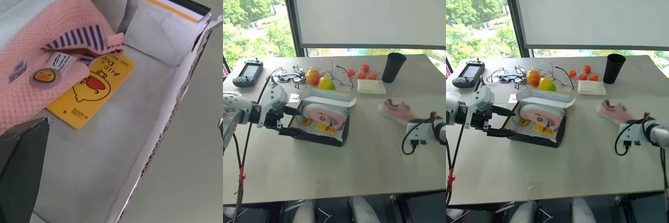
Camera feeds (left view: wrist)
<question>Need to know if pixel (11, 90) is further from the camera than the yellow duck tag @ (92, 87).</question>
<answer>Nope</answer>
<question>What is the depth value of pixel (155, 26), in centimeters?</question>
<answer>20.5 centimeters</answer>
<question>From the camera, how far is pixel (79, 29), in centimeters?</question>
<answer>20.7 centimeters</answer>
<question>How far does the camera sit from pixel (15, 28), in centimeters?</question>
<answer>17.1 centimeters</answer>
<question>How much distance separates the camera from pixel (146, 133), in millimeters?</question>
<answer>207 millimeters</answer>
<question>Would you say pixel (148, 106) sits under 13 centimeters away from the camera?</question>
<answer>Nope</answer>
